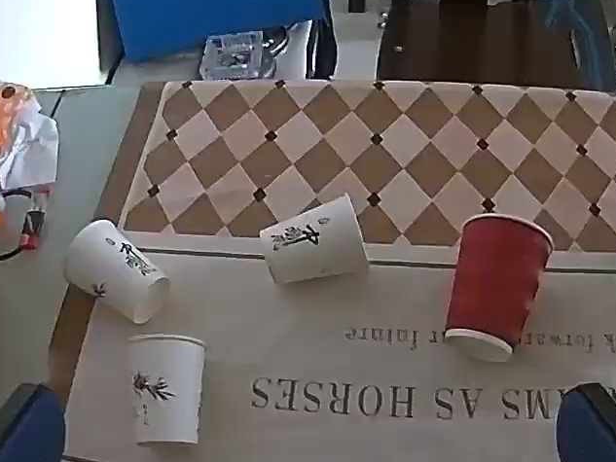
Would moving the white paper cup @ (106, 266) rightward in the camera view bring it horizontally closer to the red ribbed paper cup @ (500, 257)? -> Yes
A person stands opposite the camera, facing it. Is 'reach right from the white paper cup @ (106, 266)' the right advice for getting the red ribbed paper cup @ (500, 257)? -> No
